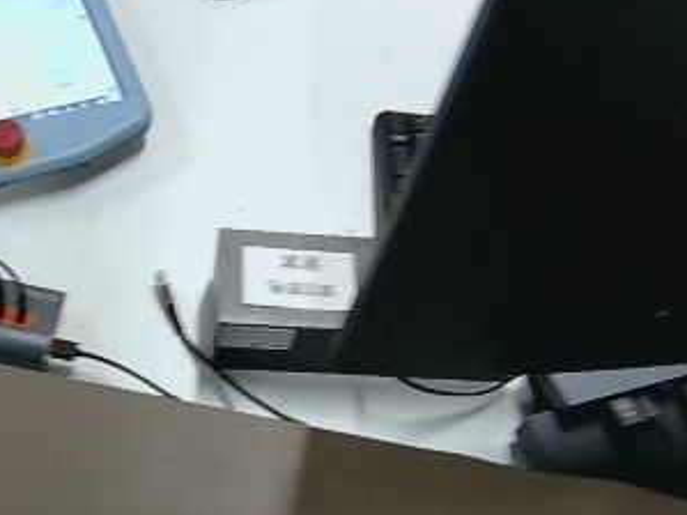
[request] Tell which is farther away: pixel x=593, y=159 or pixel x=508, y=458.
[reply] Pixel x=508, y=458
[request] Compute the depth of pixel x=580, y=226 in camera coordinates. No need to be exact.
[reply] Approximately 54 centimetres
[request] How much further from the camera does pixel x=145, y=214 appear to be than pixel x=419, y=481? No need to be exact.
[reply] Approximately 19 centimetres
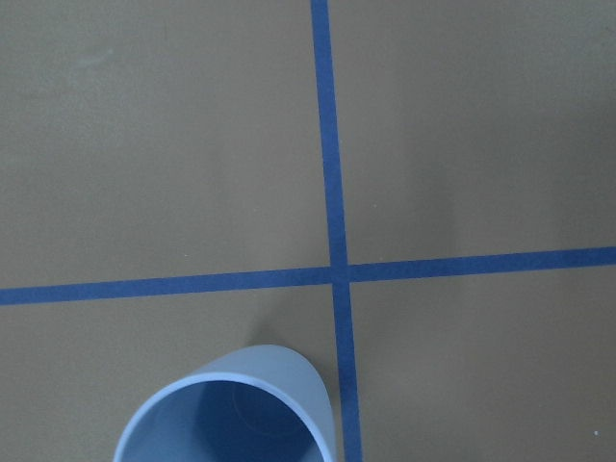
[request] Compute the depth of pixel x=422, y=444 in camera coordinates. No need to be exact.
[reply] Approximately 25 centimetres
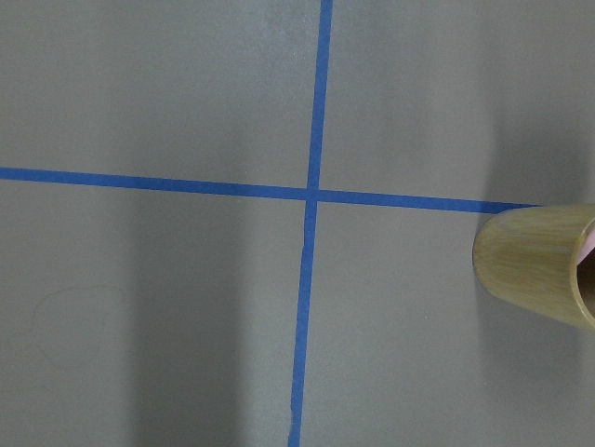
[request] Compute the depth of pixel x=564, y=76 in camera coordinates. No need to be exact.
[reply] Approximately 37 centimetres
